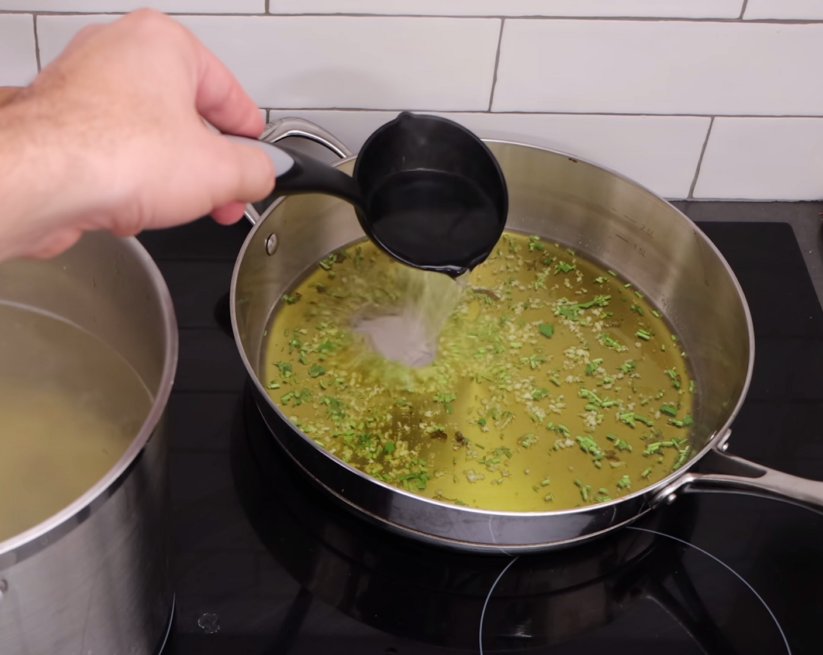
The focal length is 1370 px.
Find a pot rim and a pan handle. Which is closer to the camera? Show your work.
Pot rim: pixel (641, 493), depth: about 64.4 cm
Pan handle: pixel (293, 131), depth: about 76.3 cm
Compare the depths: 64.4 < 76.3
Closer to the camera: pot rim
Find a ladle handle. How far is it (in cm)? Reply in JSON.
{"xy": [304, 173], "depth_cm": 64.5}
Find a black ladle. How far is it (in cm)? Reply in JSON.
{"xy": [412, 191], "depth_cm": 76.8}
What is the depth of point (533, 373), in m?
0.793
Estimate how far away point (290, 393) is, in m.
0.766
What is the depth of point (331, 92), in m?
0.794
